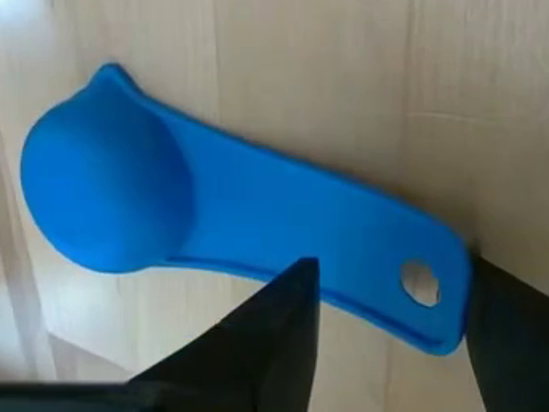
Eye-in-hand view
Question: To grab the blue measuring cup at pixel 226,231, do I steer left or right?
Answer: left

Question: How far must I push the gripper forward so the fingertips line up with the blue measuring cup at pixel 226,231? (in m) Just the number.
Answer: 0.022

